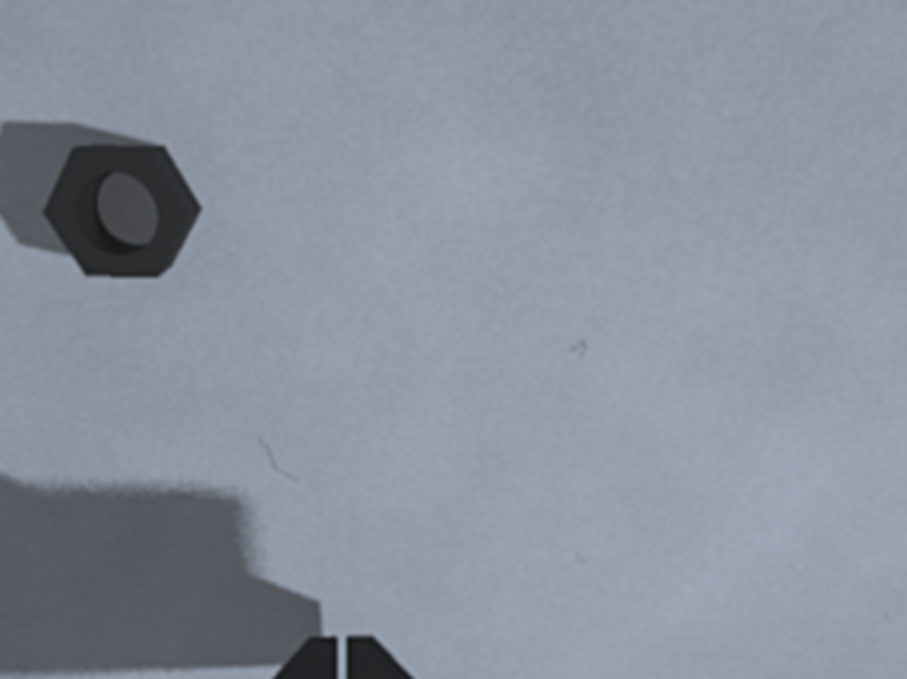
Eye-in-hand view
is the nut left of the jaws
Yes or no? yes
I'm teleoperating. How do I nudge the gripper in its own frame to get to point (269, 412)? left by 0.9 cm; up by 3.3 cm; forward by 0.6 cm
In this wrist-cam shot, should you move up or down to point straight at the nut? up
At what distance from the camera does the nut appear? approximately 7.6 cm
